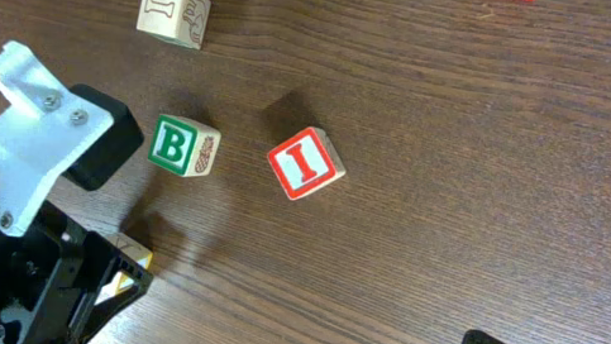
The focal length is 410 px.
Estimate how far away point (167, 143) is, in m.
0.248
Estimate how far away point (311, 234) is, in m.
0.253
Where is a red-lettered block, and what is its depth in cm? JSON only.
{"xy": [304, 161], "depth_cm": 21.9}
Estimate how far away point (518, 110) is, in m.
0.210
